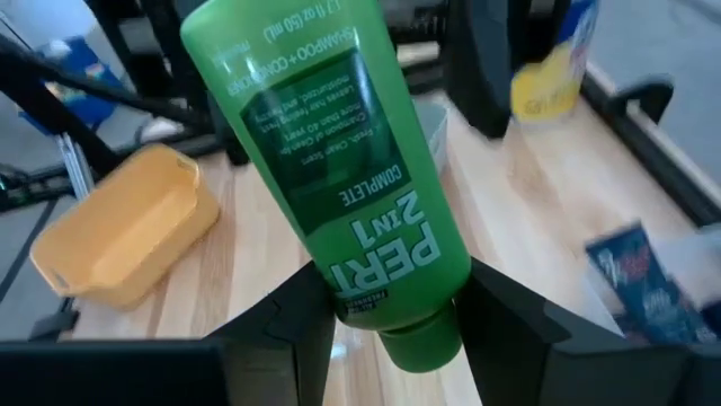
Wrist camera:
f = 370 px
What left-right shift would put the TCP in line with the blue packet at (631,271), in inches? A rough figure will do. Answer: 8 in right.
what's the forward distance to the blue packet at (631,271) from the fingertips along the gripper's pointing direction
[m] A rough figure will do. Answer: 0.14 m.
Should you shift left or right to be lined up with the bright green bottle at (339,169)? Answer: Left.
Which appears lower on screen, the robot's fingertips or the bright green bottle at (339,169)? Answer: The robot's fingertips.
